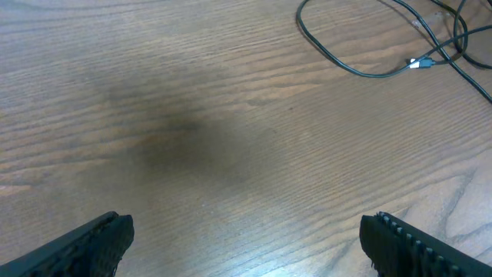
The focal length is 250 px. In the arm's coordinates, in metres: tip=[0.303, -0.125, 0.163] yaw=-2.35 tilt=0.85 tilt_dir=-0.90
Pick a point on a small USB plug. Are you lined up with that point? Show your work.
Small USB plug: at (426, 62)
Where the gripper would land if lowered vertically: (223, 235)
Error right in the picture: about 0.287 m
Error up in the picture: about 0.241 m
Picture right, in the arm's axes = (cos(yaw), sin(yaw)) = (cos(-2.35), sin(-2.35)) = (-0.703, -0.711)
Picture up, in the arm's axes = (-sin(yaw), cos(yaw)) = (0.711, -0.703)
Move = error right * picture right + error up * picture up = 0.287 * (-0.703, -0.711) + 0.241 * (0.711, -0.703) = (-0.030, -0.373) m
Goal = tip + move = (0.303, -0.125) + (-0.030, -0.373) = (0.273, -0.498) m
Distance to move = sqrt((-0.030)^2 + (-0.373)^2) = 0.374 m
Lined up (within 0.02 m)? 0.374 >= 0.02, so no
